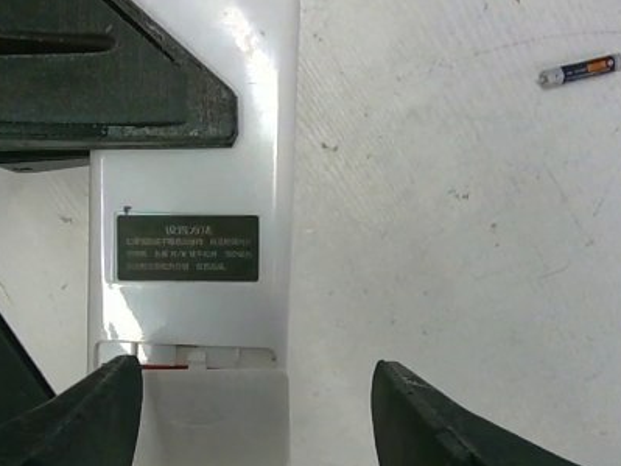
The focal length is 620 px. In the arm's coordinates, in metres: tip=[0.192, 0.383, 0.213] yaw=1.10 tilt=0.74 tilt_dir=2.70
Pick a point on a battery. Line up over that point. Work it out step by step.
Battery: at (609, 63)
Where the gripper would land: (255, 359)
Gap right in the image ≈ 0.185 m
Gap up in the image ≈ 0.122 m
Image right, in the arm's axes = (cos(yaw), sin(yaw)) = (cos(1.10), sin(1.10)) = (0.454, 0.891)
Image up, in the arm's axes = (-sin(yaw), cos(yaw)) = (-0.891, 0.454)
Move = gap right × image right + gap up × image up = 0.185 × (0.454, 0.891) + 0.122 × (-0.891, 0.454) = (-0.025, 0.220) m
Goal = tip + move = (0.192, 0.383) + (-0.025, 0.220) = (0.167, 0.603) m
Length of the move = √((-0.025)² + 0.220²) = 0.221 m
Already lined up (within 0.02 m)? 0.221 ≥ 0.02, so no
